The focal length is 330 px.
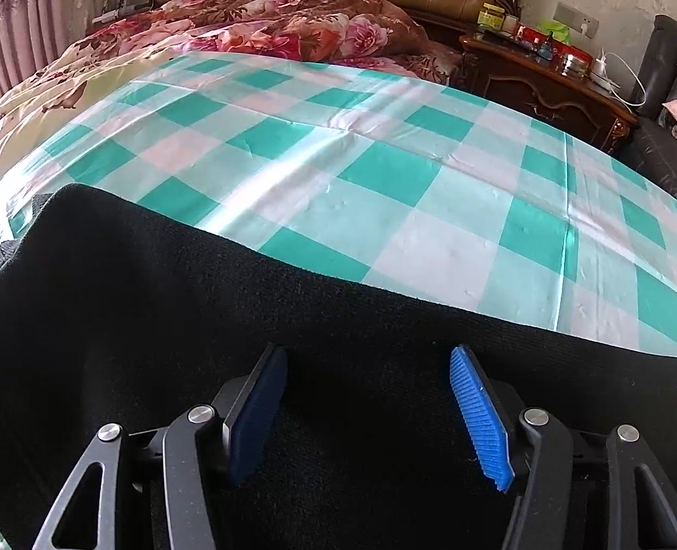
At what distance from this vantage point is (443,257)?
17.6 centimetres

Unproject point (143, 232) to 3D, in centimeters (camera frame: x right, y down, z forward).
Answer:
(-11.1, -2.3, 16.3)

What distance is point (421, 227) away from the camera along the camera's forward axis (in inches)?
7.49

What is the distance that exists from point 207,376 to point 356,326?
0.208 ft

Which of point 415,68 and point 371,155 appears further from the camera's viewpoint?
point 415,68

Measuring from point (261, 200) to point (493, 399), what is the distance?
0.574 feet

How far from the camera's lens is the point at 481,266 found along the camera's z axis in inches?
6.79

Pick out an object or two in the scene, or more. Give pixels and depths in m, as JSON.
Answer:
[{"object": "green-and-white checked cloth", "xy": [419, 172], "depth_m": 0.226}, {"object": "floral quilt", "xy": [269, 23], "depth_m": 0.659}, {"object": "dark nightstand", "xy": [542, 75], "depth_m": 0.662}]

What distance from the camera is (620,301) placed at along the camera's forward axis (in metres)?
0.157

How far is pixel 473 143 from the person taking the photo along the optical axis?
263mm

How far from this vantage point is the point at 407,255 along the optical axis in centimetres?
17.6

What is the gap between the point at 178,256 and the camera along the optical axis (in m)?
0.154

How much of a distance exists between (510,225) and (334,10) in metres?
0.949

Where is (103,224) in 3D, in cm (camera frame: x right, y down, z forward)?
(-14.8, -3.0, 16.8)

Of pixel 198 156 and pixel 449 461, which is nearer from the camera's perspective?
pixel 449 461

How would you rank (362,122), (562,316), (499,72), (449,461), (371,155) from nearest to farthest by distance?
(449,461)
(562,316)
(371,155)
(362,122)
(499,72)

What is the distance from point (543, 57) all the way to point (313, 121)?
969 mm

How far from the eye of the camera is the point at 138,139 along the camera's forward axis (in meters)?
0.257
